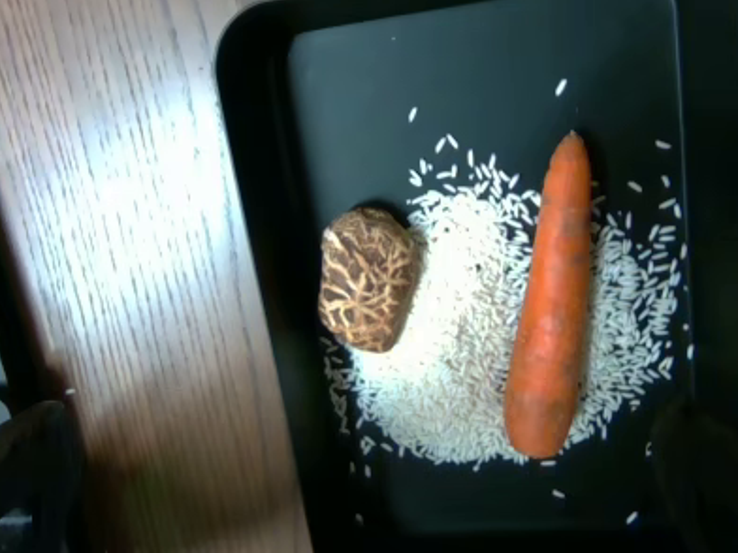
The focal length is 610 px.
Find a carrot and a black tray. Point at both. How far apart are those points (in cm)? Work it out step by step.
Carrot: at (548, 345), depth ≈ 24.8 cm
Black tray: at (612, 14), depth ≈ 23.7 cm
Difference in the image plane ≈ 13.3 cm
Depth difference = 24.8 - 23.7 = 1.1 cm
Total distance = √(difference in the image plane² + depth difference²) = √(13.3² + 1.1²) = 13.3 cm
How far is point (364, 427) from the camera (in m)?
0.298
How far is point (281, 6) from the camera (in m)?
0.224
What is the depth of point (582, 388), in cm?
27.6
